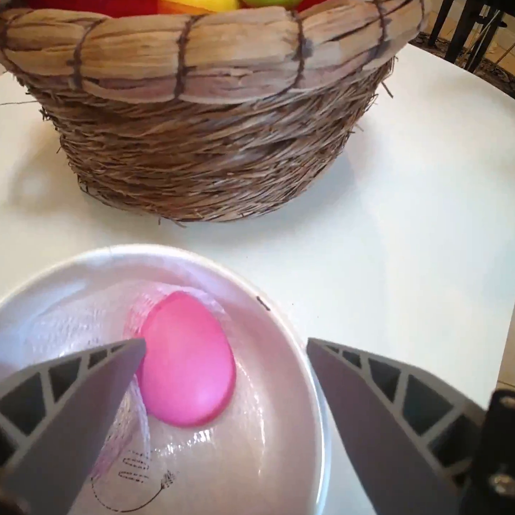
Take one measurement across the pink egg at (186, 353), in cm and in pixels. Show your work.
True size ~ 5.1 cm
Edge pixels: (186, 427), (187, 293)
Size in the image = sqrt((187 - 186)**2 + (427 - 293)**2) = 134 px
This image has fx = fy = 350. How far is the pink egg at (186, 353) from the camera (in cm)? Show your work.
Depth = focal length * true size / size in the image = 350 * 5.1 / 134 = 13.3 cm
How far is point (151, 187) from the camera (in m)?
0.181
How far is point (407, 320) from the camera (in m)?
0.184
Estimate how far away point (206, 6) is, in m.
0.131
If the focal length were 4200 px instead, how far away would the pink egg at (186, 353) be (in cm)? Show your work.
Depth = focal length * true size / size in the image = 4200 * 5.1 / 134 = 159.9 cm
